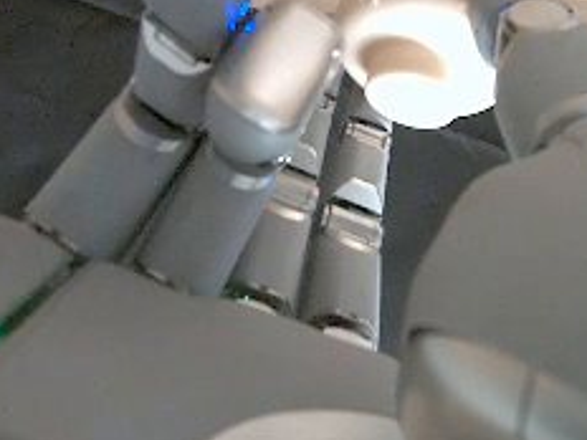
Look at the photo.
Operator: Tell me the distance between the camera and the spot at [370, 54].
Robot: 5.2 inches
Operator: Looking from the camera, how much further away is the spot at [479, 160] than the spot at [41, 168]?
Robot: 6.2 inches
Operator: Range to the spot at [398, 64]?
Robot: 5.1 inches
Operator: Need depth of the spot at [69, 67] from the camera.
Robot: 19.8 inches
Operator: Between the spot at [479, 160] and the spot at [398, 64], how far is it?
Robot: 22.0 inches
